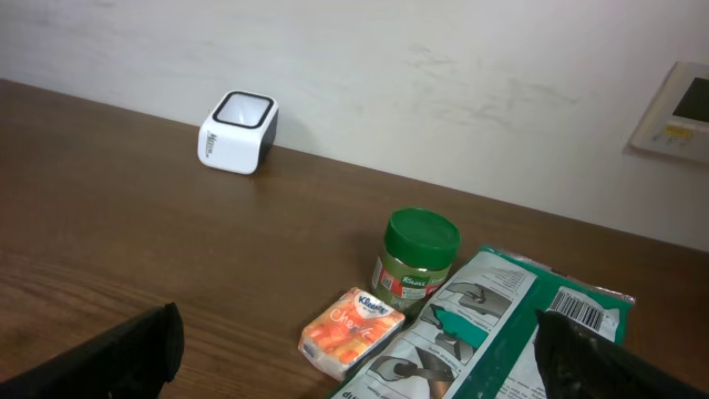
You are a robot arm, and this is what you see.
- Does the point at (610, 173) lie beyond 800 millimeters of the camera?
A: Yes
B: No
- B: No
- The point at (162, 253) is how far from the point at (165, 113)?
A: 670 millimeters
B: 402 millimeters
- B: 402 millimeters
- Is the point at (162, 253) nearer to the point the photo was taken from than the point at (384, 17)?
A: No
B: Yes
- B: Yes
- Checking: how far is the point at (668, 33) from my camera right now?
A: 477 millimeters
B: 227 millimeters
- A: 477 millimeters
